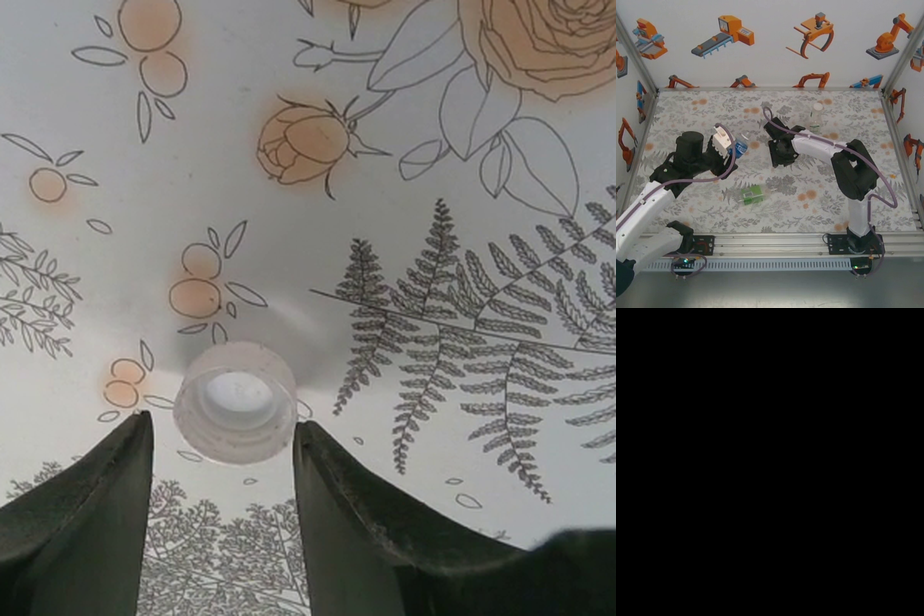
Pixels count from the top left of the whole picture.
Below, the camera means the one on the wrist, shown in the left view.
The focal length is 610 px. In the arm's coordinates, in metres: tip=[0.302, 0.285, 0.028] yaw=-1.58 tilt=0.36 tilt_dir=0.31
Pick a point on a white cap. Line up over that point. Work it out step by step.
White cap: pixel (237, 403)
Where the gripper would land: (222, 429)
Offset right in the image ≈ 0.003 m
Offset up in the image ≈ 0.005 m
Image right, in the arm's axes = (cos(yaw), sin(yaw)) = (cos(-1.58), sin(-1.58)) = (-0.009, -1.000)
Image up, in the arm's axes = (-sin(yaw), cos(yaw)) = (1.000, -0.009)
Move = offset right * image right + offset up * image up = 0.003 * (-0.009, -1.000) + 0.005 * (1.000, -0.009) = (0.005, -0.003) m
Goal = tip + move = (0.302, 0.285) + (0.005, -0.003) = (0.307, 0.282) m
Distance to move = sqrt(0.005^2 + (-0.003)^2) = 0.006 m
Lined up to begin with (within 0.02 m)? 0.006 < 0.02, so yes
